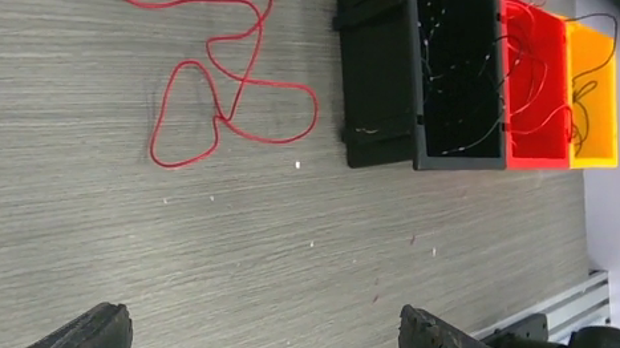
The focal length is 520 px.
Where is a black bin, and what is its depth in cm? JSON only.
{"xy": [404, 104], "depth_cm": 36.6}
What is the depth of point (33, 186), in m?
0.282
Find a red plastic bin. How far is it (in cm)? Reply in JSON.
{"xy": [534, 83], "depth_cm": 51.3}
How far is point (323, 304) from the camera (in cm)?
41.5
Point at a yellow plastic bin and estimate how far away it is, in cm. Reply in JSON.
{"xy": [594, 149], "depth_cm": 58.1}
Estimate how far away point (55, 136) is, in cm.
28.9
